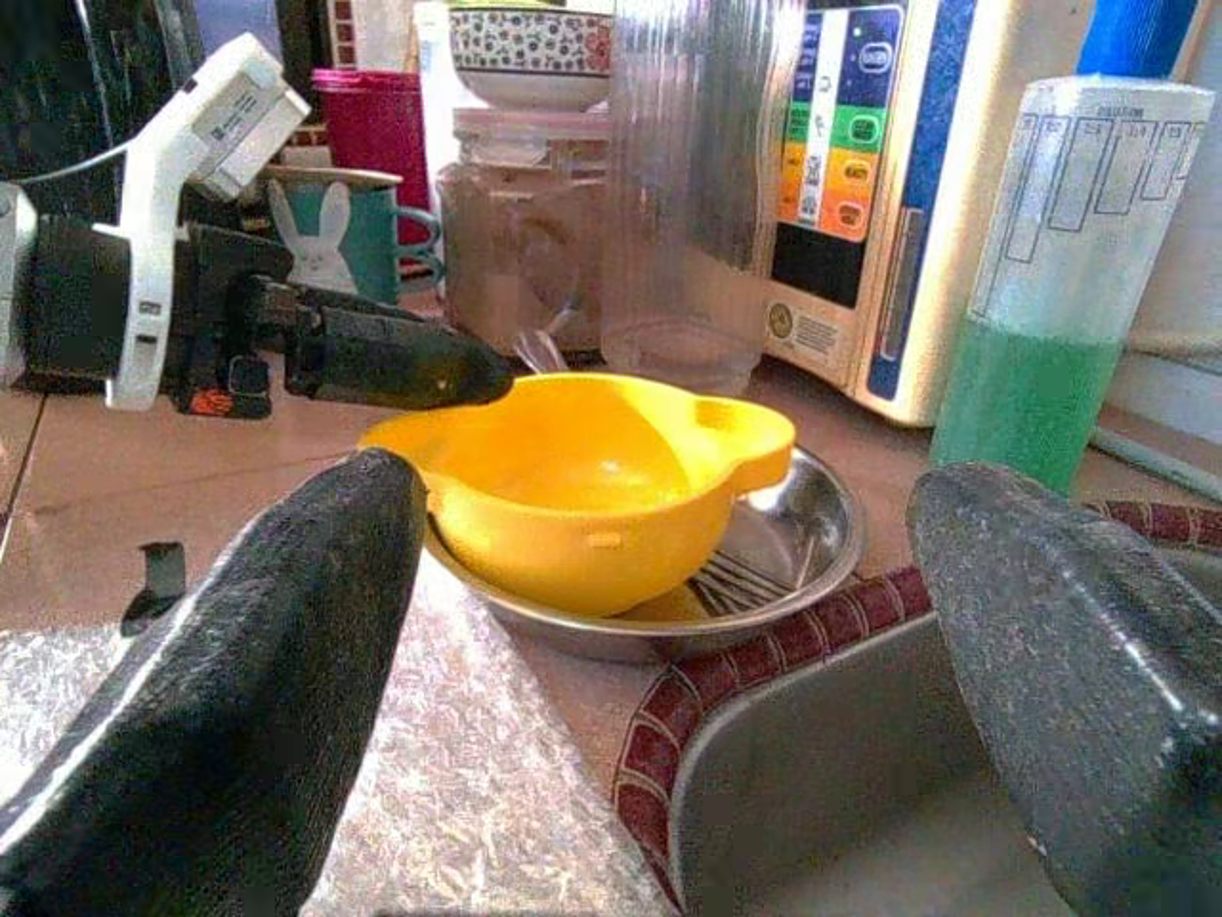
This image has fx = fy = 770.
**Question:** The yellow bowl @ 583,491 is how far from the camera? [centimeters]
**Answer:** The camera is 29.7 cm from the yellow bowl @ 583,491.

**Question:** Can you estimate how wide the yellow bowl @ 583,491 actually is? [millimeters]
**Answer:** I'd put it at 120 mm.

